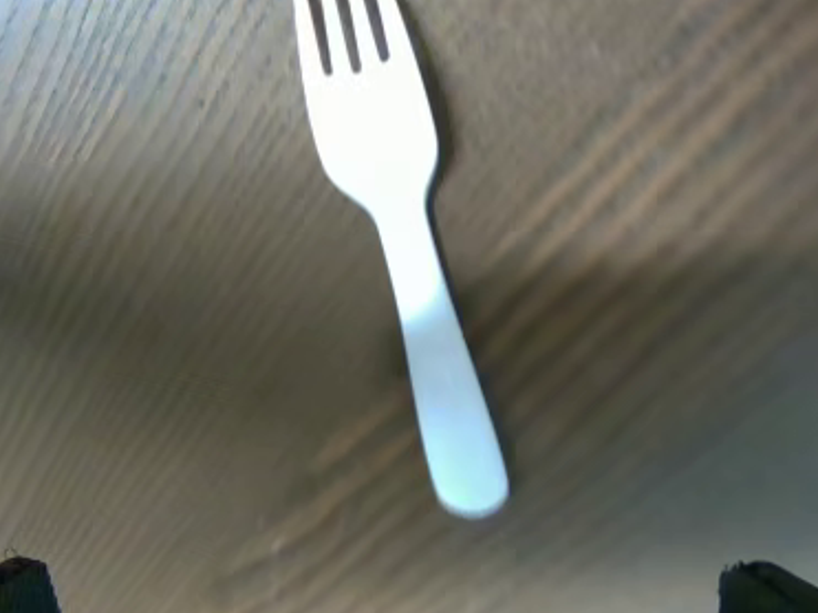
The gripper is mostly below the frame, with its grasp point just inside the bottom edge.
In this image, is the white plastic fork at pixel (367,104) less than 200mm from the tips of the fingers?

yes

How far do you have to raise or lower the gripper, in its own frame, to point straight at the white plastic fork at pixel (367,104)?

up: 51mm

